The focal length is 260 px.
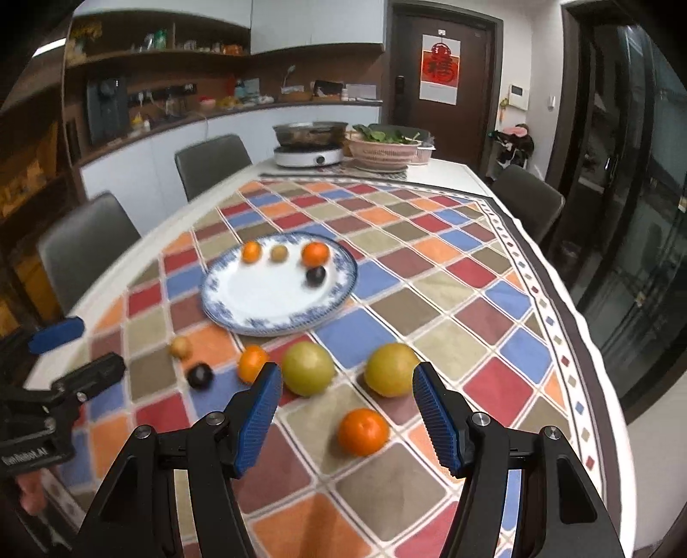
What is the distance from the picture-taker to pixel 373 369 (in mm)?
218

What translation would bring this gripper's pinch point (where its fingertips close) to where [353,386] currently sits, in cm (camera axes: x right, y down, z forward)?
(0.4, 5.0, 11.1)

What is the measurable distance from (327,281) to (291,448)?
21.7 centimetres

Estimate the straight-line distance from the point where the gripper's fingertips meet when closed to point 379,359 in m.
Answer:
0.094

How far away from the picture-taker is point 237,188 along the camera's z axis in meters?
0.671

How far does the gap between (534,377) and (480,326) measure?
0.096m

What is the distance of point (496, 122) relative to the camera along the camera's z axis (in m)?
1.606

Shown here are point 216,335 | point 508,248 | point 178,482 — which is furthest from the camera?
point 508,248

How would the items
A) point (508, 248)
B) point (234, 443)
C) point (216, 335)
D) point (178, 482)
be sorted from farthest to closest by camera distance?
point (508, 248) > point (216, 335) > point (178, 482) > point (234, 443)

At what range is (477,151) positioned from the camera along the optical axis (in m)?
1.954

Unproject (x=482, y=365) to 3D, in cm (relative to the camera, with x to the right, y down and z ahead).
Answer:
(14.7, 7.7, 25.6)

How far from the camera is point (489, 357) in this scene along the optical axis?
0.264 meters

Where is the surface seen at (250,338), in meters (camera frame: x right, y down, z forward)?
(-0.108, 0.047, 0.280)

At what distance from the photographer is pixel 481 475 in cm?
5.0

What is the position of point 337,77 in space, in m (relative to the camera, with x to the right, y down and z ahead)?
(-0.084, -1.767, 1.600)

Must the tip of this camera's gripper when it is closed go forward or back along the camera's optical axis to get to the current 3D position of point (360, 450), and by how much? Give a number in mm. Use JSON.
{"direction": "forward", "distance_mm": 43}

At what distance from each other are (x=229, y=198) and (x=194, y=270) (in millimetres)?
321

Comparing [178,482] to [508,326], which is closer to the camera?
[178,482]

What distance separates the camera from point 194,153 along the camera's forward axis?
0.758 meters

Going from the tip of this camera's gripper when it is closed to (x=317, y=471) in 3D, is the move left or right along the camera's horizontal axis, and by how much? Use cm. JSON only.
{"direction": "left", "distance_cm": 2.5}

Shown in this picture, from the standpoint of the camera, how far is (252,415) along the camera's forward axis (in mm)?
80

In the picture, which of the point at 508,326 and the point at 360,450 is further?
the point at 508,326

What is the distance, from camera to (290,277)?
35.8 centimetres

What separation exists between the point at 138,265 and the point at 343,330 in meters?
0.416

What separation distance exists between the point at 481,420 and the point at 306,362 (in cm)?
16.3

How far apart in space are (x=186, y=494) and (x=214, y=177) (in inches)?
39.65

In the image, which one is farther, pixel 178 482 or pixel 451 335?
pixel 451 335
